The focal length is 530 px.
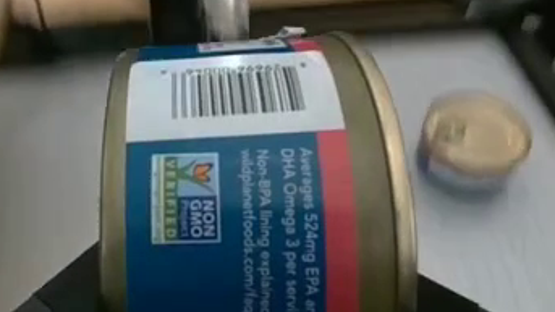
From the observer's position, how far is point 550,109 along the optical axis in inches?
22.11

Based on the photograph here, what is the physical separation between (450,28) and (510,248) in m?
0.288

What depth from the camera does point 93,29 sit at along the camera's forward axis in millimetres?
600

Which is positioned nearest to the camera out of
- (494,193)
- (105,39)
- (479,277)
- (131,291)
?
(131,291)

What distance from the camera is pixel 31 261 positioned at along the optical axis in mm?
414

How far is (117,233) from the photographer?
0.242 ft

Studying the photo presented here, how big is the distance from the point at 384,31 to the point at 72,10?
14.98 inches

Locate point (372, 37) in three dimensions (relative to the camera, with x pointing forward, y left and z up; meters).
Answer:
(0.631, -0.107, 0.136)

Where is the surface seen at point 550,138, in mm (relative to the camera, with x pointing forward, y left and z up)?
(542, -257, 17)

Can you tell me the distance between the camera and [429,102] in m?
0.565

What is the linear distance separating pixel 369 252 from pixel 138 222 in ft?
0.109

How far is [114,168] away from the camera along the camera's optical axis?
0.077 metres

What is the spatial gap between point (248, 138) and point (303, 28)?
562 mm

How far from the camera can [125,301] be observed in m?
0.072

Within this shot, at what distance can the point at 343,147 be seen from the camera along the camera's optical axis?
81 millimetres

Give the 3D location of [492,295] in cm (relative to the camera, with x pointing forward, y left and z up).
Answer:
(42.6, -16.2, -10.7)

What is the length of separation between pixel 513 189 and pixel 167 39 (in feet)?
1.220

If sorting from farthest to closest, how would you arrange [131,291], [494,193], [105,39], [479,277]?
1. [105,39]
2. [494,193]
3. [479,277]
4. [131,291]

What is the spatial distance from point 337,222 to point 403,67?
0.550 meters

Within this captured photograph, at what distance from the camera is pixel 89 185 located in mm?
471

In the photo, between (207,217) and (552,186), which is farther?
(552,186)

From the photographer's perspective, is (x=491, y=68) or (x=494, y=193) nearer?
(x=494, y=193)

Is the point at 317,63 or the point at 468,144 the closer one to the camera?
the point at 317,63
